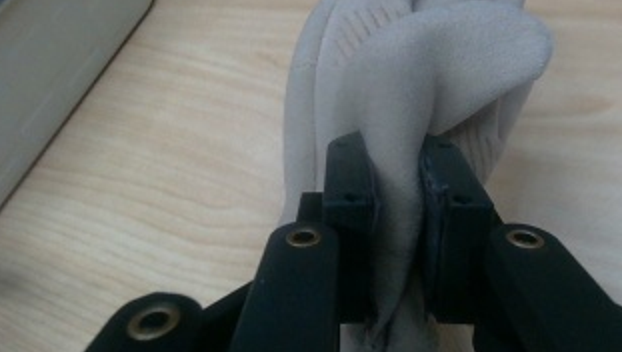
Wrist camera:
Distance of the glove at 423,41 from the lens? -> roughly 9.8 cm
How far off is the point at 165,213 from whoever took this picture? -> roughly 23.2 cm
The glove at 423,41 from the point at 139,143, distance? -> roughly 20.6 cm
